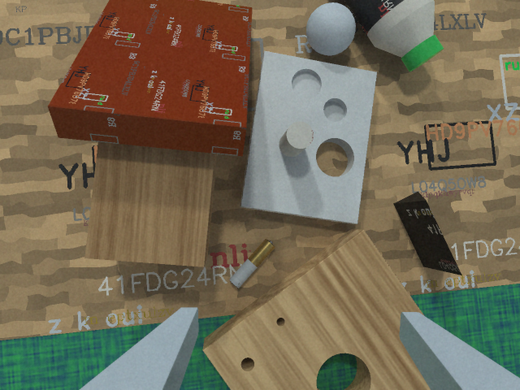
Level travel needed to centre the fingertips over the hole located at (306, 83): 6.0 inches
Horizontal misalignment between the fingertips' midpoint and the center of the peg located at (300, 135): 3.9 inches
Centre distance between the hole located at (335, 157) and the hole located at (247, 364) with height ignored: 6.7 inches
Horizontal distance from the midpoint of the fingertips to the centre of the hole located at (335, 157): 4.2 inches
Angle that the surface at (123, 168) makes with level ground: 0 deg
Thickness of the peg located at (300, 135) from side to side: 0.8 inches
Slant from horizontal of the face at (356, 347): 0 deg
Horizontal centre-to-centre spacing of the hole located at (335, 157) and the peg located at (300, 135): 1.5 inches
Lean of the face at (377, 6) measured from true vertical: 37 deg
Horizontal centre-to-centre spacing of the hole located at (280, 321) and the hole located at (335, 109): 6.8 inches
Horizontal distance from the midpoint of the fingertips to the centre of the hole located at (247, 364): 2.8 inches
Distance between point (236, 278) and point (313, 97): 6.3 inches
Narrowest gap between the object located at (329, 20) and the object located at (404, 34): 0.2 inches
